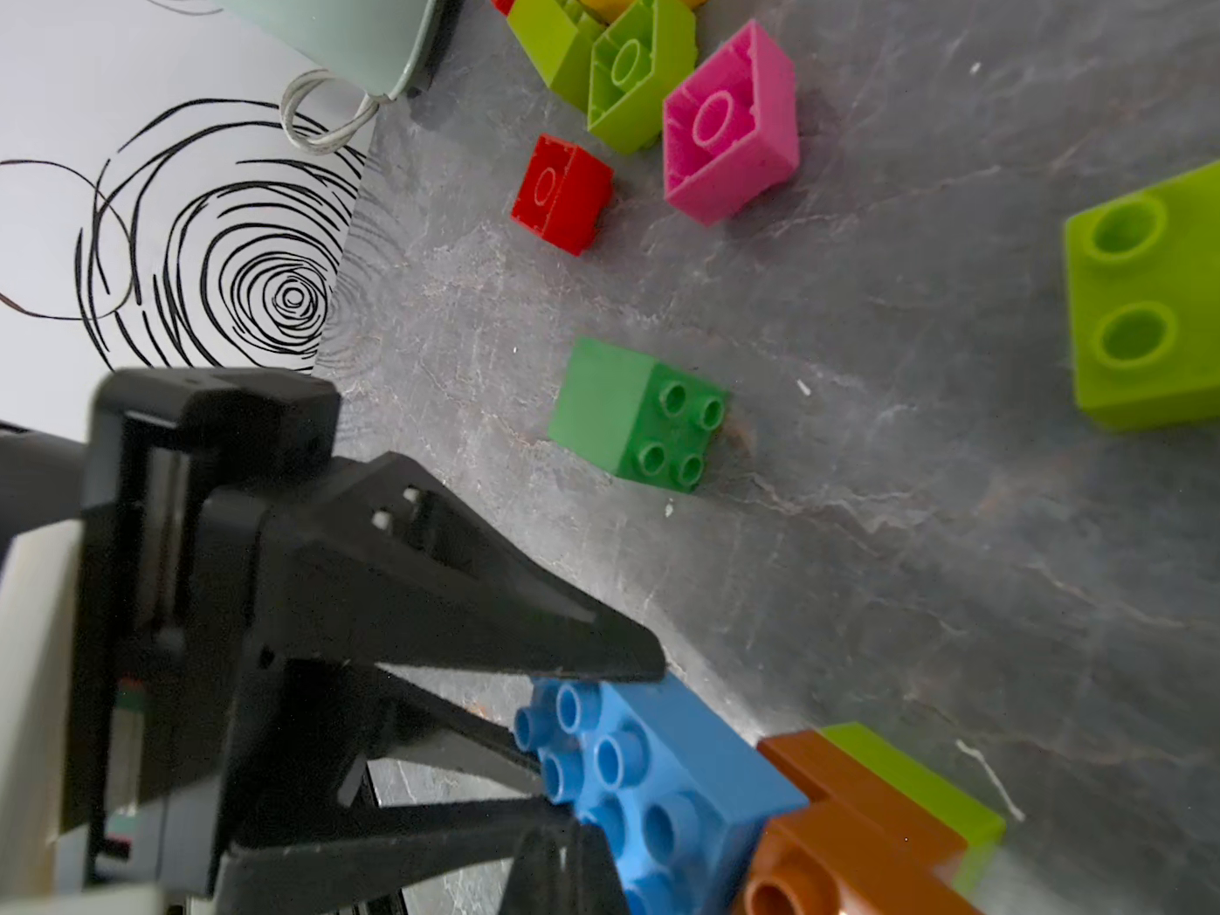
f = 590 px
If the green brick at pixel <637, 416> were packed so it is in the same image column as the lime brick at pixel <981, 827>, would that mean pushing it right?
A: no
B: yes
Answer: B
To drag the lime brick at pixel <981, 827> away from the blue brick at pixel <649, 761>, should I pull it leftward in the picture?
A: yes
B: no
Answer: B
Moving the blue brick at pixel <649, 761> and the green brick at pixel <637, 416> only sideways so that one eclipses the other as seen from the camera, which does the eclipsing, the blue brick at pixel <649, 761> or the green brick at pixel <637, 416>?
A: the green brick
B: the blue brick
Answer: B
